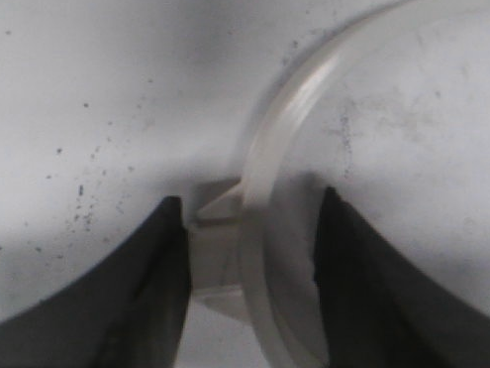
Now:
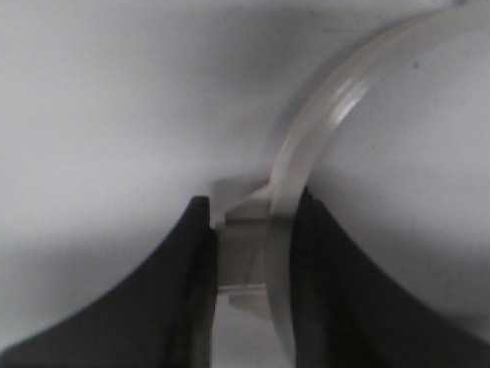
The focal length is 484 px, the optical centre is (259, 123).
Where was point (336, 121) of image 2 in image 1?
moved
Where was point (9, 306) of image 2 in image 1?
out of view
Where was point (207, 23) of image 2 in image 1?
out of view
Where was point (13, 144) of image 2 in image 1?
out of view
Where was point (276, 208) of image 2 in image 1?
moved
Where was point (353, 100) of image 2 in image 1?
moved
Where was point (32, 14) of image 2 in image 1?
out of view
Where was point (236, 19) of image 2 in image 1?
out of view
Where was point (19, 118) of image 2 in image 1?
out of view
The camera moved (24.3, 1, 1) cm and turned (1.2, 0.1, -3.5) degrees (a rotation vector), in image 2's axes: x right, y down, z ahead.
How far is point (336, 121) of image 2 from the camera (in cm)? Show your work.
Same point in image 1: it moved, so can't triangulate
Estimated depth ≈ 12.7 cm
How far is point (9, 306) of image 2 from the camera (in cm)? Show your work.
Same point in image 1: out of view, so can't triangulate
Estimated depth ≈ 13.6 cm
